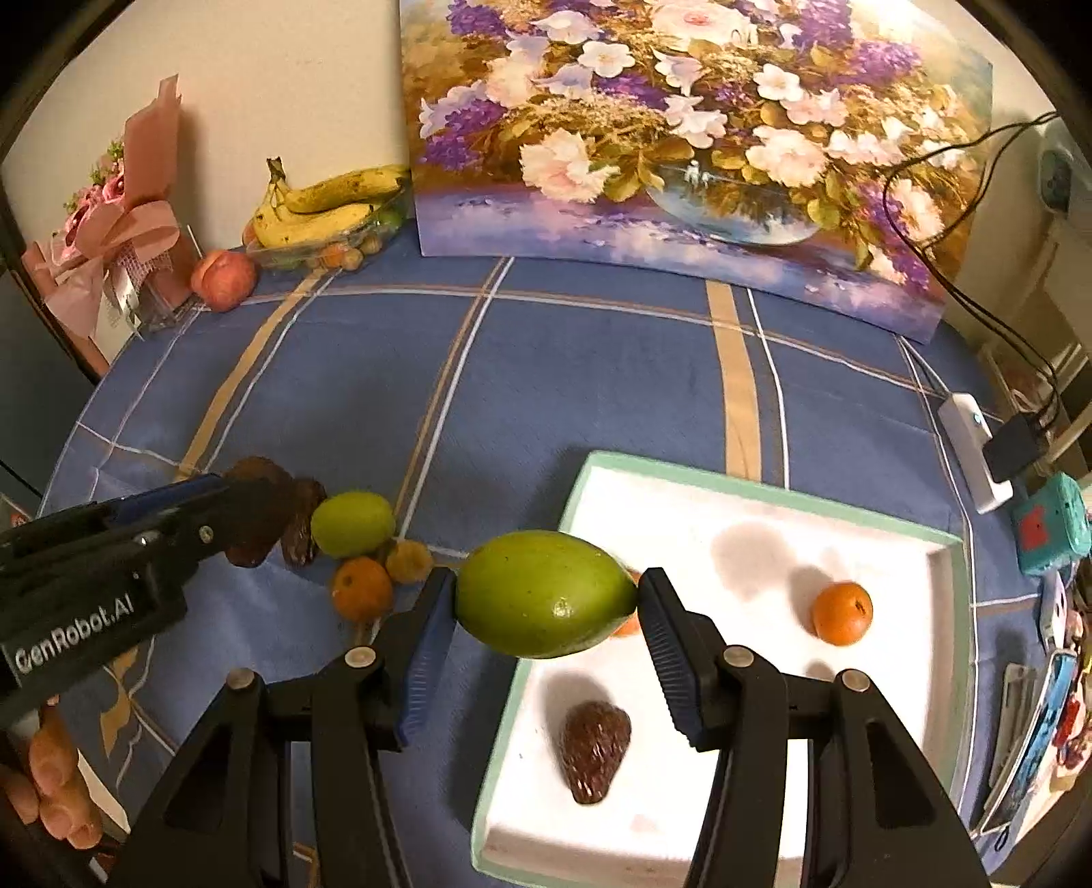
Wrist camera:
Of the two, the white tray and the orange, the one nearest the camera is the orange.
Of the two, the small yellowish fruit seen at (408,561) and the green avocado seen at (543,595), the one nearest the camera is the green avocado.
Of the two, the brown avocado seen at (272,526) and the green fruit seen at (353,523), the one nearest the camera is the brown avocado.
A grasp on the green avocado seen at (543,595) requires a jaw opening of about 3.5 cm.
